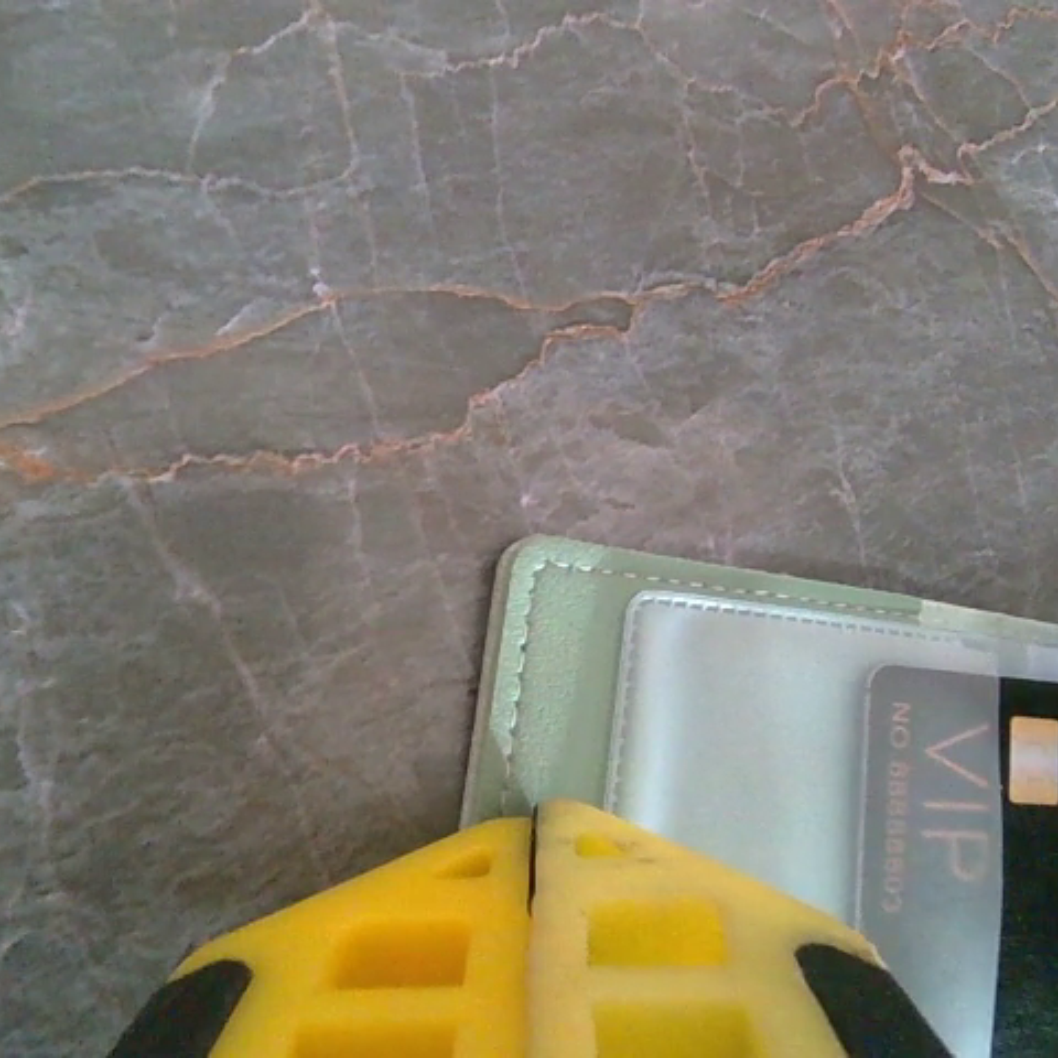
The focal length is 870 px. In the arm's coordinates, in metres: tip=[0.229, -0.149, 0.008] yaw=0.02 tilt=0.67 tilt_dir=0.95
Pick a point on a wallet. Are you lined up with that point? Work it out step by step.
Wallet: pixel (1010, 794)
Where the gripper would land if lowered straight down: (533, 843)
Error right in the image ~ 0.065 m
Error up in the image ~ 0.000 m
Image right, in the arm's axes = (cos(yaw), sin(yaw)) = (cos(0.02), sin(0.02)) = (1.000, 0.020)
Image up, in the arm's axes = (-sin(yaw), cos(yaw)) = (-0.020, 1.000)
Move = error right * image right + error up * image up = 0.065 * (1.000, 0.020) + 0.000 * (-0.020, 1.000) = (0.065, 0.001) m
Target = tip + move = (0.229, -0.149) + (0.065, 0.001) = (0.294, -0.148) m
Length of the move = sqrt(0.065**2 + 0.001**2) = 0.065 m
Lined up (within 0.02 m)? 0.065 >= 0.02, so no
